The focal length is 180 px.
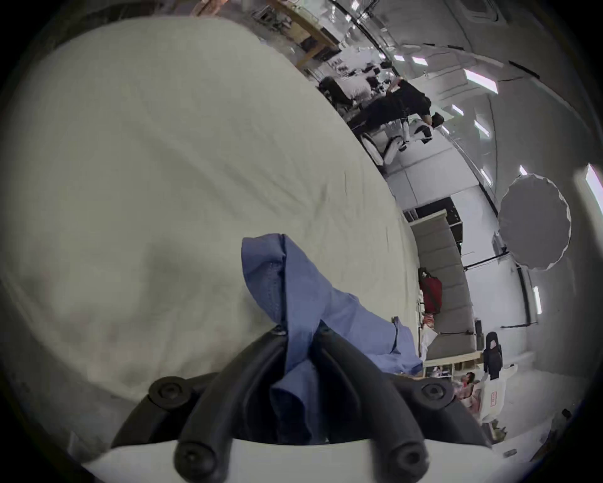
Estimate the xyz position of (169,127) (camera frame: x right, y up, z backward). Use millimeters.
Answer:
(-155, 134, -142)

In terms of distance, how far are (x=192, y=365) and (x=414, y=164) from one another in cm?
395.5

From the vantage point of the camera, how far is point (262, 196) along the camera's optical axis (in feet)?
0.734

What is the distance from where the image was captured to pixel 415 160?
288.4cm

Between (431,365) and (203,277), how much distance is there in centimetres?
136.7

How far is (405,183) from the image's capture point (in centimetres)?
291.5

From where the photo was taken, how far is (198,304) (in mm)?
131

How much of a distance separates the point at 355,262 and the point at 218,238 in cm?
28.0

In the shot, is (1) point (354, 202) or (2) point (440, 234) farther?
(2) point (440, 234)

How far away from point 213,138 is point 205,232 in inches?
5.14

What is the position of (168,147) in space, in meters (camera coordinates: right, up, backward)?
(-0.144, 0.102, -0.140)

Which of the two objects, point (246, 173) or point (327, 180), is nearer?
point (246, 173)

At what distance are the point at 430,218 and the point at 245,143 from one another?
5.308 ft

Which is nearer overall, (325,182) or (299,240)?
(299,240)

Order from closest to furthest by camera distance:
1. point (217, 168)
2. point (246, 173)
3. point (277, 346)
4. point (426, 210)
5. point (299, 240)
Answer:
point (277, 346)
point (217, 168)
point (246, 173)
point (299, 240)
point (426, 210)

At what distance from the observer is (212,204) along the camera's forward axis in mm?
168

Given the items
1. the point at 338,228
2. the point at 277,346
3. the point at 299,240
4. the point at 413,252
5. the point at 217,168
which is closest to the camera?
the point at 277,346

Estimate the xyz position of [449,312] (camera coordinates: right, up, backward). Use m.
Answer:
(0.972, -0.464, -0.847)

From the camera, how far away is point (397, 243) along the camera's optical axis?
748mm

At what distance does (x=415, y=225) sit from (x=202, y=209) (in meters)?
1.654

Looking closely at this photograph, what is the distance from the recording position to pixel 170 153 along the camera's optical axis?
0.141 metres

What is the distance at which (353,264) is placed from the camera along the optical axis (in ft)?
1.162

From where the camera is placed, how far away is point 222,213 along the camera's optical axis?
0.175m
